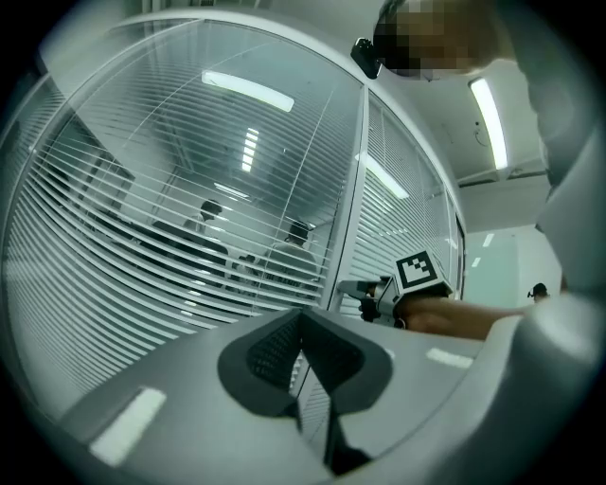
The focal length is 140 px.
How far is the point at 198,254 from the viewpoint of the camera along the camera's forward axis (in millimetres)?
226

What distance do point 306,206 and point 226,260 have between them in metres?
0.211

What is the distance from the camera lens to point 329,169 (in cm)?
37.4

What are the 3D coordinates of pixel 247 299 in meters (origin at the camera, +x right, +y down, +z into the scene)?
(-0.106, 0.110, 0.251)

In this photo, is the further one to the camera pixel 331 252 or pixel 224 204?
pixel 331 252

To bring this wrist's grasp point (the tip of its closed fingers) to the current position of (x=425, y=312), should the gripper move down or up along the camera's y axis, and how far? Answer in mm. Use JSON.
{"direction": "down", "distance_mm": 40}

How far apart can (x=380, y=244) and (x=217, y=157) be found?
510 millimetres

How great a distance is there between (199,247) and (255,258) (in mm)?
105

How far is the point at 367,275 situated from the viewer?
15.76 inches

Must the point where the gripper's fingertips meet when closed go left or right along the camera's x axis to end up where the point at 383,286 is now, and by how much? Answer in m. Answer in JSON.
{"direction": "right", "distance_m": 0.123}

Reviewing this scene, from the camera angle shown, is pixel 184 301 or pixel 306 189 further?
pixel 306 189

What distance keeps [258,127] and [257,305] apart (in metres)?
0.412

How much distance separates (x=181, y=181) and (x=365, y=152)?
1.727 feet

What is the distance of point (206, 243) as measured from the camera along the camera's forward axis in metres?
0.234

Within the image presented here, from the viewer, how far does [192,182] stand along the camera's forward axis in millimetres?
221

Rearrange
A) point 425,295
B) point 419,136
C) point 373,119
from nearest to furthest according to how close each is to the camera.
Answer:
1. point 425,295
2. point 373,119
3. point 419,136

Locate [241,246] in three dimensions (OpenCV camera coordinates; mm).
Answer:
(-117, 9, 261)

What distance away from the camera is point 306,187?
33.7 centimetres

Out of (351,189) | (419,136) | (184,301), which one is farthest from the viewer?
(419,136)

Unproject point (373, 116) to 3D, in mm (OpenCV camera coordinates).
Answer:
(369, -657, 563)

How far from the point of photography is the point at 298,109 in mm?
351

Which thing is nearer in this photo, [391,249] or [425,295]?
[425,295]

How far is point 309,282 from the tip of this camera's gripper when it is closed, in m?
0.208

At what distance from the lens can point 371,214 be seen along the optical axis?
1.420 ft

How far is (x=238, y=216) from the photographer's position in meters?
0.262

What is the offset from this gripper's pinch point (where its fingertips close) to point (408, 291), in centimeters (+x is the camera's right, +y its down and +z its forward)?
(13.5, 1.4, 5.3)

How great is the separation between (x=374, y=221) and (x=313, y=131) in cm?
34.0
